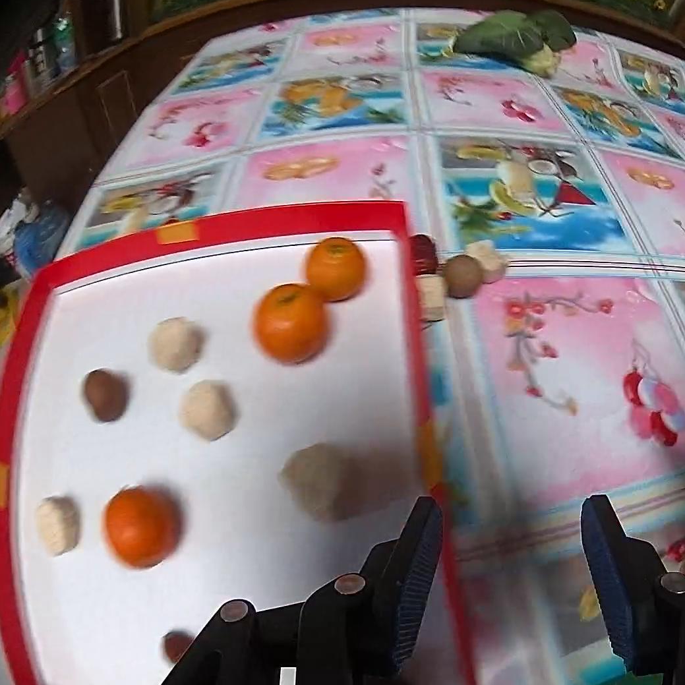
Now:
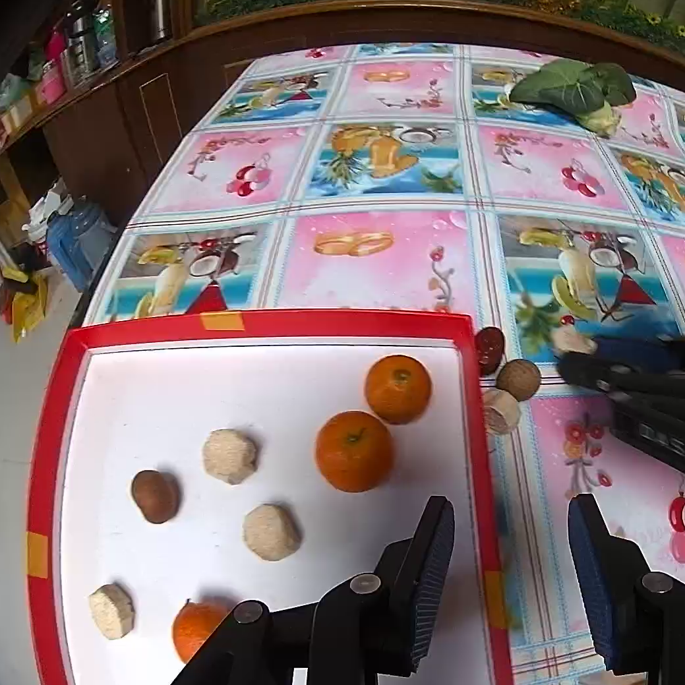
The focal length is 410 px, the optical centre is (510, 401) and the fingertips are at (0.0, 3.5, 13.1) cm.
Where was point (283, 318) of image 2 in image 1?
[232, 221]
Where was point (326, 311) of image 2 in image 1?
[272, 209]
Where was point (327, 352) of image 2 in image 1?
[272, 252]
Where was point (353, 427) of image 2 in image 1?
[285, 292]
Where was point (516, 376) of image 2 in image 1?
[455, 267]
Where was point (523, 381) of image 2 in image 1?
[462, 270]
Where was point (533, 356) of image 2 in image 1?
[471, 245]
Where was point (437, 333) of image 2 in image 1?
[373, 219]
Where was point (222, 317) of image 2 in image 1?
[177, 228]
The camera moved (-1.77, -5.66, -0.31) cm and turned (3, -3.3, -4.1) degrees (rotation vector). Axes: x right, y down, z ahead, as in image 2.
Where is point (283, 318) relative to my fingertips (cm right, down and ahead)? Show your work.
In image 1: (232, 221)
Lens distortion: too large to triangulate
Depth ≈ 18.7 cm
Right of the camera ≈ -11.9 cm
Down from the camera ≈ -4.3 cm
From the fingertips = (right, down, depth) - fingertips = (-11.9, -4.3, 18.7) - (0.0, 3.5, 13.1) = (-11.9, -7.8, 5.6) cm
Between the fingers? no
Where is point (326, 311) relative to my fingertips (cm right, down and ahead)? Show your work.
In image 1: (272, 209)
Lens distortion: too large to triangulate
Depth ≈ 19.2 cm
Right of the camera ≈ -9.5 cm
Down from the camera ≈ -4.6 cm
From the fingertips = (right, down, depth) - fingertips = (-9.5, -4.6, 19.2) - (0.0, 3.5, 13.1) = (-9.5, -8.1, 6.1) cm
Between the fingers? no
